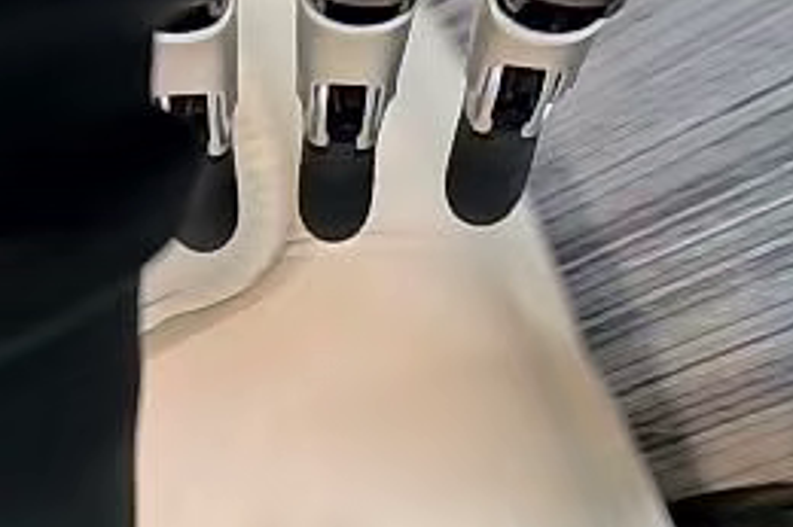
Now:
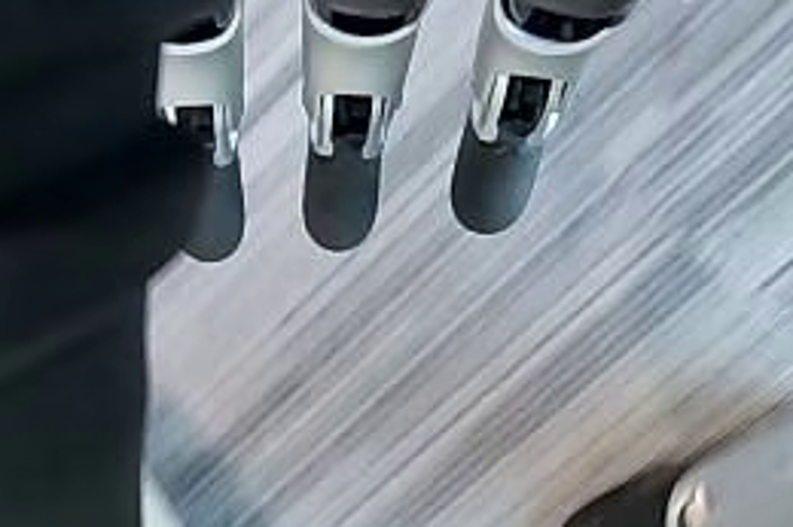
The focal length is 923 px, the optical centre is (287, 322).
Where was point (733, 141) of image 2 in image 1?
out of view
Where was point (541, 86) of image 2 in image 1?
on the gripper
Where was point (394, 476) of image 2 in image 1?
out of view
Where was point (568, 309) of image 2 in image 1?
out of view
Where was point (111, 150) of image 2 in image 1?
on the gripper
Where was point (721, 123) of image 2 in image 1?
out of view
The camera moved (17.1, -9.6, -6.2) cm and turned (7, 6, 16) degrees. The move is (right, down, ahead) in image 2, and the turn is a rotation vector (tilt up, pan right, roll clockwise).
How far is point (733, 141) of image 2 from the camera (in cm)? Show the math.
Match in image 1: out of view, so can't triangulate
Depth: about 56.2 cm
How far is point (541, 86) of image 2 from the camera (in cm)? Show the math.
Match in image 1: it moves with the camera, so can't triangulate
Depth: about 14.9 cm
